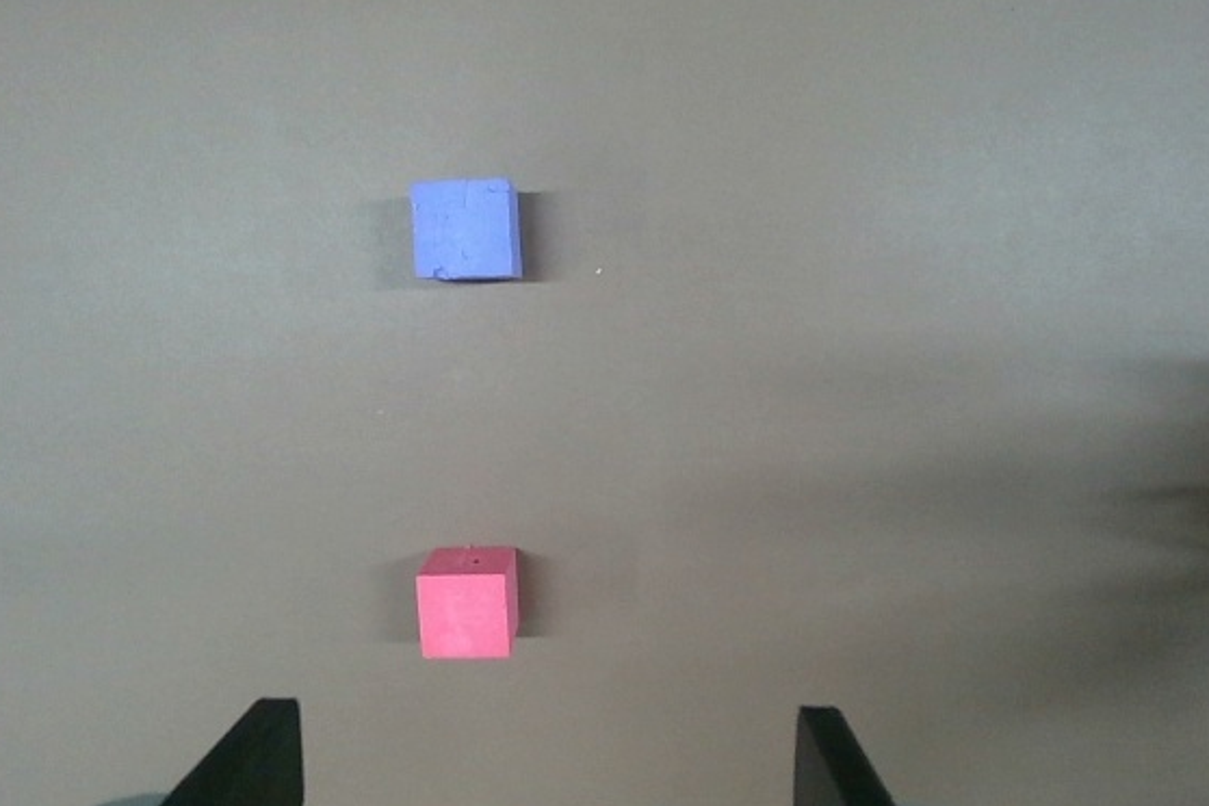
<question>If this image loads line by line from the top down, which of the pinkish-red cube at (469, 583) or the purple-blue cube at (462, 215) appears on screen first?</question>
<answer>The purple-blue cube</answer>
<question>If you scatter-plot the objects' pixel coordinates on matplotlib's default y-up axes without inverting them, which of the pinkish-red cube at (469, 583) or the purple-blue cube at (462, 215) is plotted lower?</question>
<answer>The purple-blue cube</answer>
